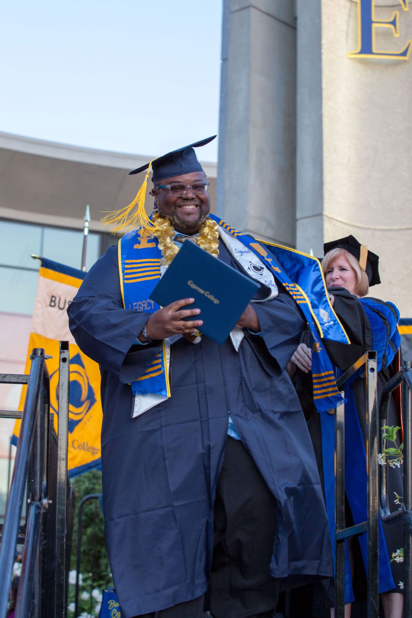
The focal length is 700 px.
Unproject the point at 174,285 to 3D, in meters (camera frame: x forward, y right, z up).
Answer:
(2.39, -0.11, 0.08)

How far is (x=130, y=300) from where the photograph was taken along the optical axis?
2713mm

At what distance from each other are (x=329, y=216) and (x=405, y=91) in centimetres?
135

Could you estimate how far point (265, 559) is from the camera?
2.52 m

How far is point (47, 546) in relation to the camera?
294 centimetres

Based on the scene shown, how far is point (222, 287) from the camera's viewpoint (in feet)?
7.68

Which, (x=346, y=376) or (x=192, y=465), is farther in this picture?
(x=346, y=376)

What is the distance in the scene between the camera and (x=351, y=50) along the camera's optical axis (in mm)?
6121

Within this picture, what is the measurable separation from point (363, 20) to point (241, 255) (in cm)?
414

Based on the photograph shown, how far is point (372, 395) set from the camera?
279cm

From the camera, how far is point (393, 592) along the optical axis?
308 cm

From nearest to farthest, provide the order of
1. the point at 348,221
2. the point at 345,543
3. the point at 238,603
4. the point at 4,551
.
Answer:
the point at 4,551 < the point at 238,603 < the point at 345,543 < the point at 348,221

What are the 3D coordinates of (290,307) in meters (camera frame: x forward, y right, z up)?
(2.76, 0.33, 0.01)

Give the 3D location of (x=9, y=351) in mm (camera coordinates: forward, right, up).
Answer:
(13258, -3701, -804)

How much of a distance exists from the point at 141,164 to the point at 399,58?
799cm

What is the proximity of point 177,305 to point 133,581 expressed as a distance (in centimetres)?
94

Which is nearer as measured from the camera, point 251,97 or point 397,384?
point 397,384

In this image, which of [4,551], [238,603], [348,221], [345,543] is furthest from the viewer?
[348,221]

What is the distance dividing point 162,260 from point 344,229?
10.6 ft

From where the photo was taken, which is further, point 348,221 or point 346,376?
point 348,221

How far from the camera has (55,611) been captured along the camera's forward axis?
2775mm

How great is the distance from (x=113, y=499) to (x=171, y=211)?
45.9 inches

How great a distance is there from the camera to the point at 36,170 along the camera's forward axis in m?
13.0
